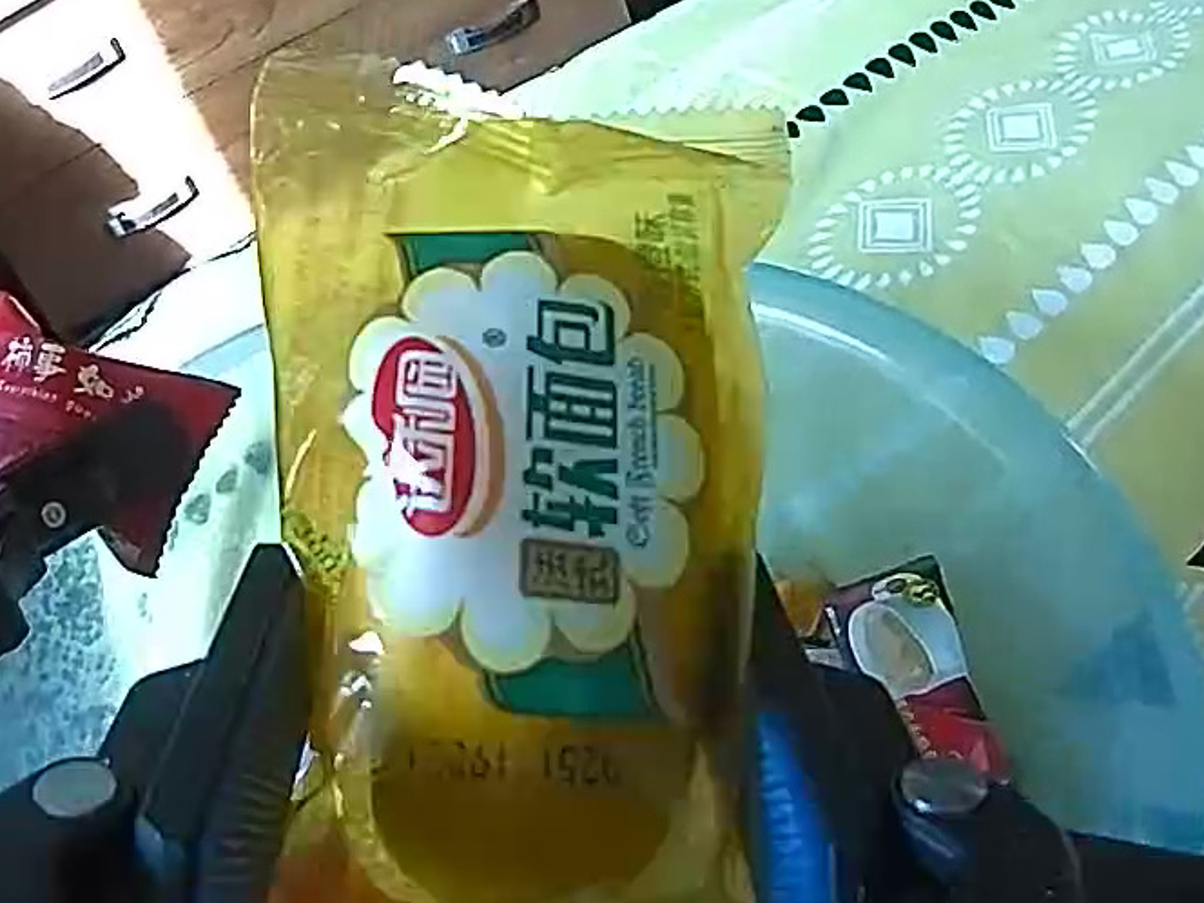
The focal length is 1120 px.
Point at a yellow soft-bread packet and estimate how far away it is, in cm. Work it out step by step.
Pixel: (515, 376)
Edges: (283, 532), (753, 534)
Size in pixels = √((753 − 283)² + (534 − 532)²) = 470 px
Real size ≈ 4.7 cm
Depth = focal length × real size / size in pixels = 1120 × 4.7 / 470 = 11.2 cm
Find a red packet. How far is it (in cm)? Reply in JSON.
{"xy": [2, 392], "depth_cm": 21.9}
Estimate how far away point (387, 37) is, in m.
1.183
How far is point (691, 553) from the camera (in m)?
0.106
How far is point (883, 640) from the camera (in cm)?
26.9
